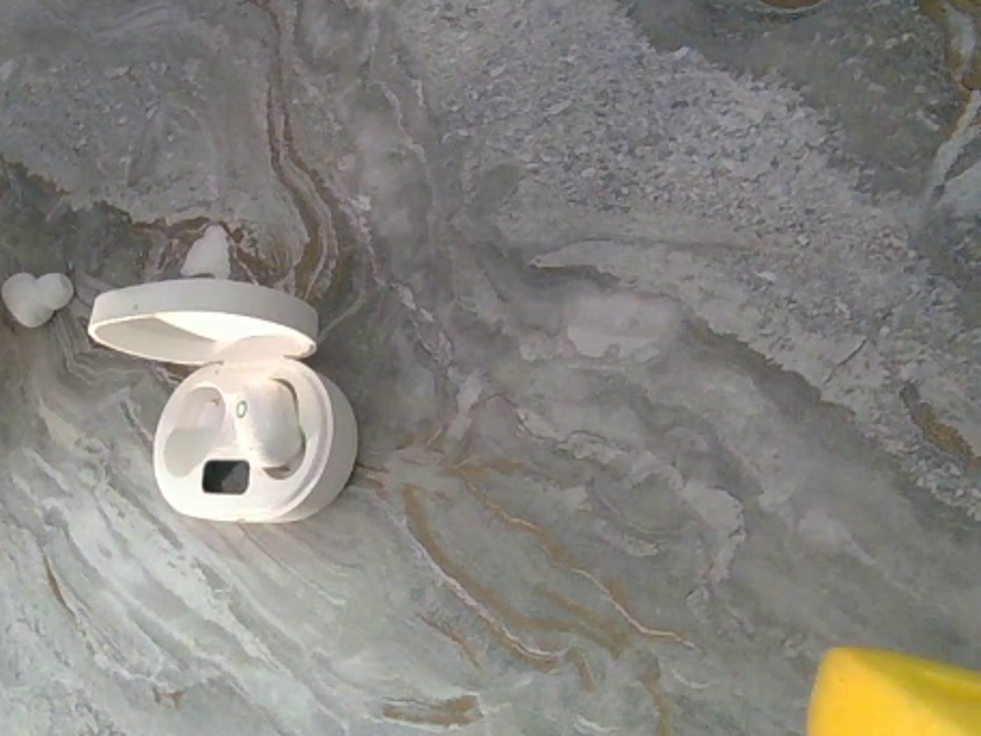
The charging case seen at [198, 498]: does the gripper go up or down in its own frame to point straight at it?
Down.
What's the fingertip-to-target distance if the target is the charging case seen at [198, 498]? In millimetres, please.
127 mm.
